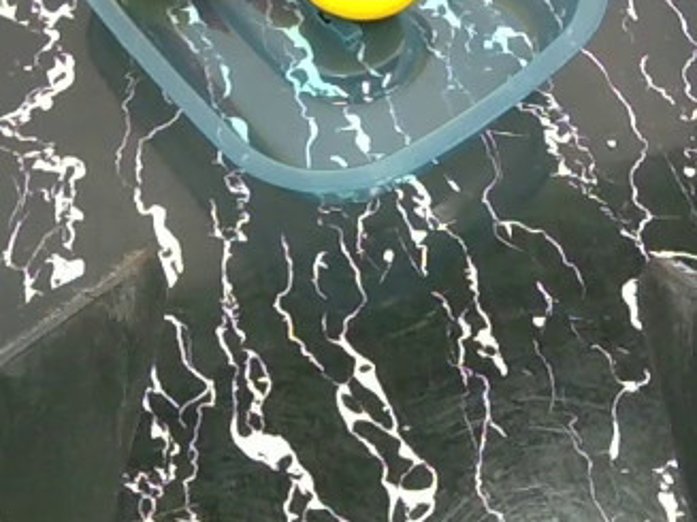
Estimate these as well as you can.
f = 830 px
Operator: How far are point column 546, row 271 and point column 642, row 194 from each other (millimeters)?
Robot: Taking depth into account, point column 546, row 271 and point column 642, row 194 are 78 mm apart.
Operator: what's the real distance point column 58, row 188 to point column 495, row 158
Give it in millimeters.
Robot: The distance from point column 58, row 188 to point column 495, row 158 is 258 mm.
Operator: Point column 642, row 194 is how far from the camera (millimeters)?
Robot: The distance between the lens and point column 642, row 194 is 477 mm.
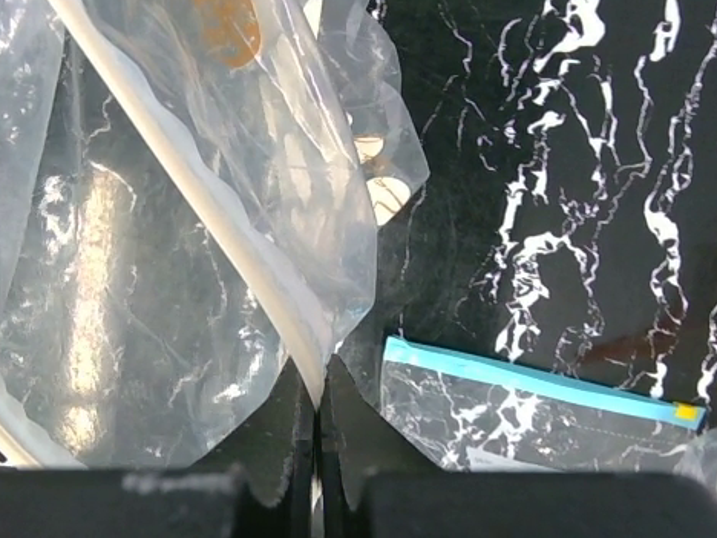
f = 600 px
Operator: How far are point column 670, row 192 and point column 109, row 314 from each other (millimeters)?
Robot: Taking depth into account, point column 670, row 192 and point column 109, row 314 are 374 mm apart.
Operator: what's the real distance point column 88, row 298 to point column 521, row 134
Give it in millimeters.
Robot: The distance from point column 88, row 298 to point column 521, row 134 is 298 mm.
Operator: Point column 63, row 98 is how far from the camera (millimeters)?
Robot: The distance between the lens and point column 63, row 98 is 365 mm.
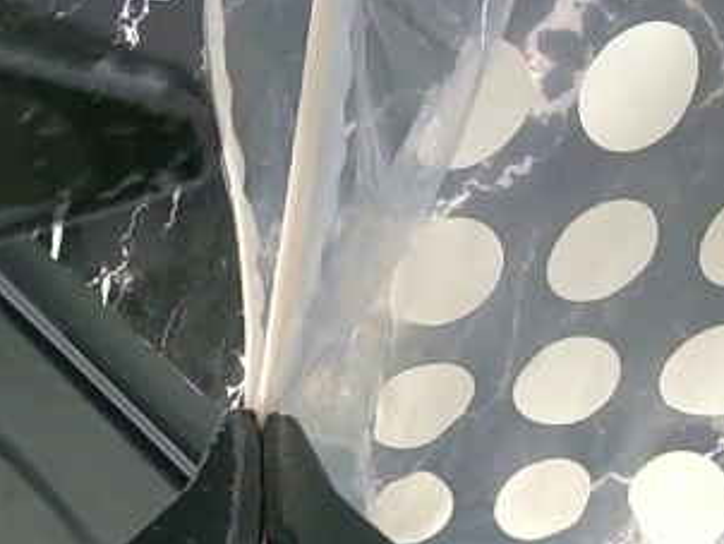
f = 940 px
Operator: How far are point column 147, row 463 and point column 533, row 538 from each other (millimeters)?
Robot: Taking depth into account, point column 147, row 463 and point column 533, row 538 are 167 mm apart.
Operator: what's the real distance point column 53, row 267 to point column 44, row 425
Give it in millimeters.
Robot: The distance from point column 53, row 267 to point column 44, row 425 is 71 mm.
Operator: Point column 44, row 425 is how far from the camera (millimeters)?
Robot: The distance between the lens and point column 44, row 425 is 408 mm.
